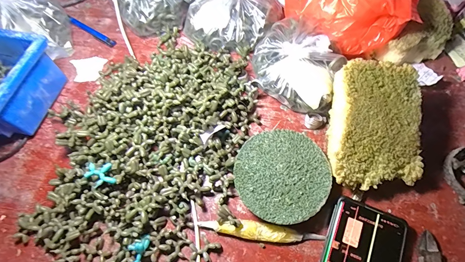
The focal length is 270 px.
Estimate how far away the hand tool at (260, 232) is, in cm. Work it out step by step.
Opposite edges: (196, 223), (325, 238)
True size parallel to the image plane ≈ 14.6 cm
Apparent size = sqrt((325 - 196)^2 + (238 - 223)^2) = 130 px
Depth = focal length * true size / apparent size = 270 * 14.6 / 130 = 30.3 cm
